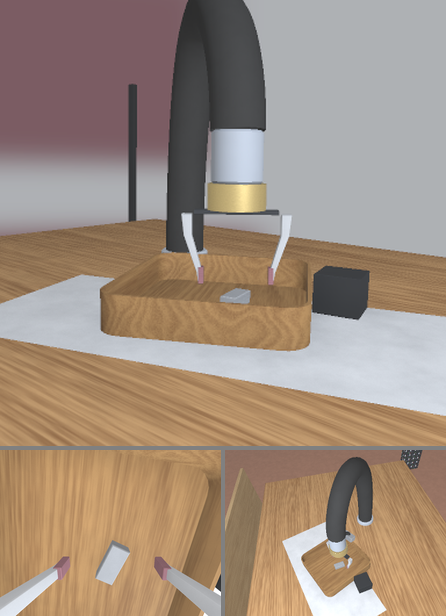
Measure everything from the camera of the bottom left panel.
For the fingertips to be even with the tray, the arm must advance 1 inch.
In the gripper frame, the tray's up/down displacement from the approach line is 2 inches up.
